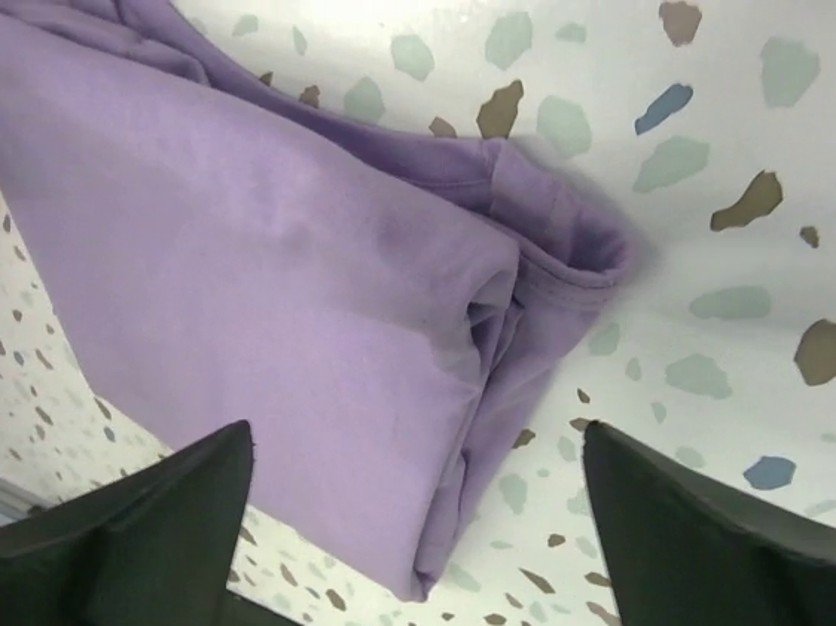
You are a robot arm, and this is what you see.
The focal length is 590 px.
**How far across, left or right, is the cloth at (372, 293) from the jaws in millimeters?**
Roughly 14 mm left.

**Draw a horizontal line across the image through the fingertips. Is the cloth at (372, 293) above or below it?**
In the image, the cloth at (372, 293) is above the fingertips.

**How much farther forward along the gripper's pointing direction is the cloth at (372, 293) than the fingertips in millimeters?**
I'd say 49 mm.

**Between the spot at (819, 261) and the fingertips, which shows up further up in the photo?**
The spot at (819, 261) is further up in the photo.

